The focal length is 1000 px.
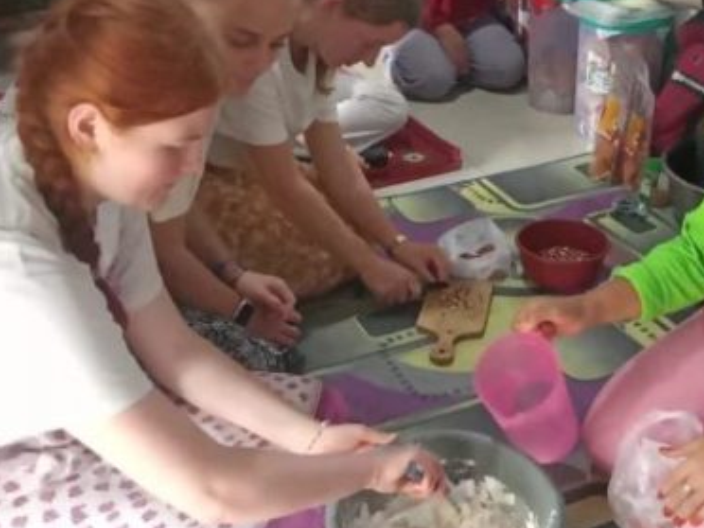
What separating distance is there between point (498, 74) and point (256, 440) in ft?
5.73

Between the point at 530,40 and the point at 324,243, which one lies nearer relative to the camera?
the point at 324,243

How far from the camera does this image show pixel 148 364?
117 cm

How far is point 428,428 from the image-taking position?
4.87 feet

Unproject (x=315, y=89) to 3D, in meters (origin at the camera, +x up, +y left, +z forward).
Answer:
(0.29, 0.06, 1.66)

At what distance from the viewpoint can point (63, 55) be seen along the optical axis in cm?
85

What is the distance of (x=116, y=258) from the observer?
43.2 inches

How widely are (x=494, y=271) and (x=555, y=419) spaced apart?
51cm

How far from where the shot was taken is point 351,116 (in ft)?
7.55

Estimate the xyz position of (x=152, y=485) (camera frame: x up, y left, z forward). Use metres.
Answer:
(-0.19, 0.17, 0.90)

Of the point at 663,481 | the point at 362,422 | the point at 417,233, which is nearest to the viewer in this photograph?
the point at 663,481

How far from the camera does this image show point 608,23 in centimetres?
226

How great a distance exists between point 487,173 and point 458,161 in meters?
0.07

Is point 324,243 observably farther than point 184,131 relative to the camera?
Yes

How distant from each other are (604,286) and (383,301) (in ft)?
1.62

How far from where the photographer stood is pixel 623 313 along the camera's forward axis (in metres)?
1.31

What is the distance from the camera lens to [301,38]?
5.21 ft

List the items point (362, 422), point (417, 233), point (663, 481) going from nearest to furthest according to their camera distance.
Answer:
point (663, 481), point (362, 422), point (417, 233)

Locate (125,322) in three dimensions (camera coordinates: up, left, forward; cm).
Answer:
(-6, 24, 111)

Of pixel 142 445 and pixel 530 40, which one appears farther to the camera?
pixel 530 40

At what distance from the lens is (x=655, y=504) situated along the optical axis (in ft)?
3.99

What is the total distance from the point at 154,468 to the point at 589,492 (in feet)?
2.29

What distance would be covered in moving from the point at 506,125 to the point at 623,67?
383 millimetres
